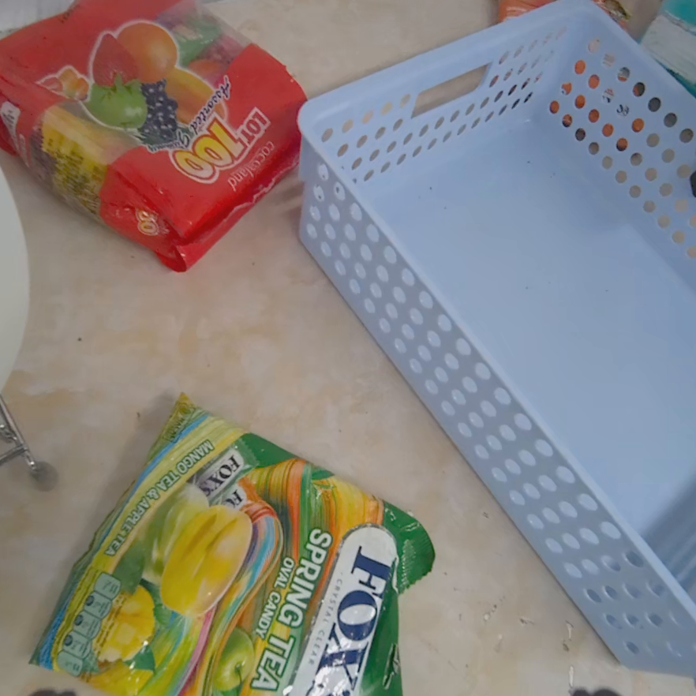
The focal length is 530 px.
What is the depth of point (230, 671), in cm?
23.4
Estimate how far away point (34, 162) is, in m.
0.29
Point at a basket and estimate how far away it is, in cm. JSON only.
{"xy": [686, 384], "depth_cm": 34.6}
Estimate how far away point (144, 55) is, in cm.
30.2
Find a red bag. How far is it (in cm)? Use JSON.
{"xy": [134, 102], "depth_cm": 29.9}
